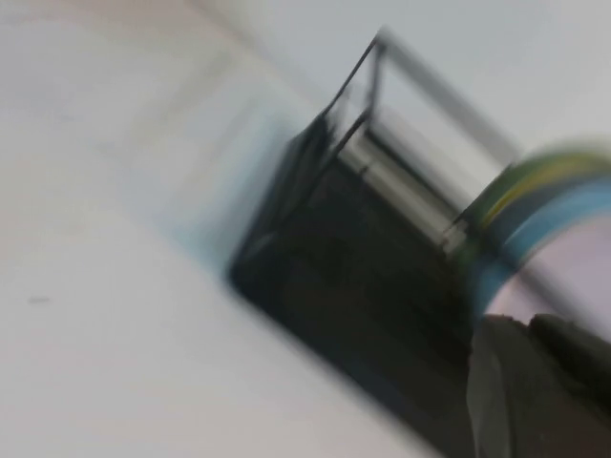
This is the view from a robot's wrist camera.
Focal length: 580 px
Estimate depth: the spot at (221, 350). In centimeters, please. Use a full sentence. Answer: Along the camera's viewing axis, the spot at (221, 350) is 32.4 cm out.
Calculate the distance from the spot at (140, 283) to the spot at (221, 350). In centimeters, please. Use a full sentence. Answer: The segment joining the spot at (140, 283) and the spot at (221, 350) has a length of 5.8 cm.
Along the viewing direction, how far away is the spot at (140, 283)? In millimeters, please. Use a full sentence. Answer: The estimated depth of the spot at (140, 283) from the camera is 321 mm.
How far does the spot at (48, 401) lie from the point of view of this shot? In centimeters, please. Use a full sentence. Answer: The depth of the spot at (48, 401) is 23.4 cm.
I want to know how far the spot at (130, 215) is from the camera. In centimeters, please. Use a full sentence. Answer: The spot at (130, 215) has a depth from the camera of 36.0 cm.
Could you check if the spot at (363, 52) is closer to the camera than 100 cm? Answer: Yes.
